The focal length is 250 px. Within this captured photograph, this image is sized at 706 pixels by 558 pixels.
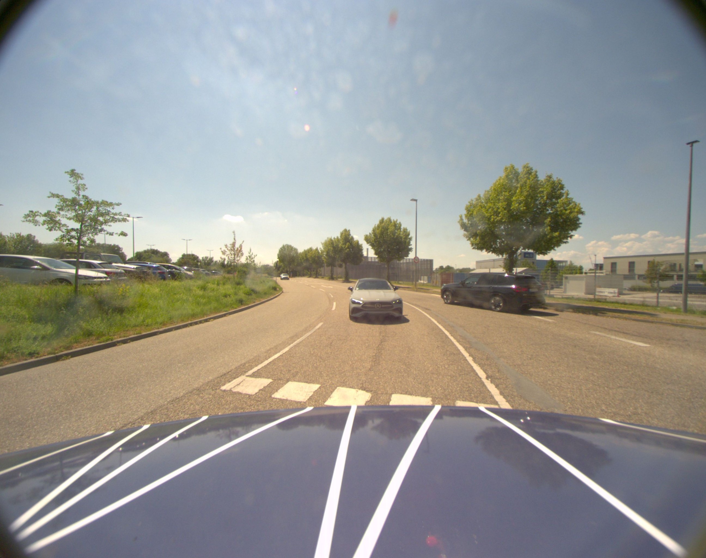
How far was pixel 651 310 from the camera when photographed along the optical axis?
39.3 ft

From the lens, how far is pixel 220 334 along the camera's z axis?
23.6 ft

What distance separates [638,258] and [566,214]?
240ft

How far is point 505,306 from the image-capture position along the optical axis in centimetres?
1003

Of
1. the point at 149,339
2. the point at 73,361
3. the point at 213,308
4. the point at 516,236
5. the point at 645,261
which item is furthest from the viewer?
the point at 645,261

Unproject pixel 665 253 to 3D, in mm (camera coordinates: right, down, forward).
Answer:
(67626, -6120, 53951)

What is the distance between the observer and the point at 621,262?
199 feet

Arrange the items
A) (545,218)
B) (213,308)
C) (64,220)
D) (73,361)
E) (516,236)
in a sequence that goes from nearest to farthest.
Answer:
(73,361), (64,220), (213,308), (545,218), (516,236)

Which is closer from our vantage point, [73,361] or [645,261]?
[73,361]

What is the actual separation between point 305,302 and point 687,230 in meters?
18.4

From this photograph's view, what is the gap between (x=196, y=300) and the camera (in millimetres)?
10675

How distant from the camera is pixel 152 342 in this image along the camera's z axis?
21.1ft

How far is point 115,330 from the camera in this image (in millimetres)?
6380

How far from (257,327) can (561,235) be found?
1379 cm

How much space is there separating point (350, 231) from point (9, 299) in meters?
38.8

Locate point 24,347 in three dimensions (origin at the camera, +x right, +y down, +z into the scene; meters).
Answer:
(-6.43, 1.28, 4.83)

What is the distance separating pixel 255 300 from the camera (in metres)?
13.7

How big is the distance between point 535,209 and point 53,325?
17.2m

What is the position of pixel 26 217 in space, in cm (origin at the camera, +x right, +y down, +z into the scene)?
(-815, -161, 617)

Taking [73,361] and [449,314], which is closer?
[73,361]

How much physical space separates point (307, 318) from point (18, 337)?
22.6 ft

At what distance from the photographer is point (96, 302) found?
718 centimetres

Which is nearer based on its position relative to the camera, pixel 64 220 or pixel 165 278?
pixel 64 220
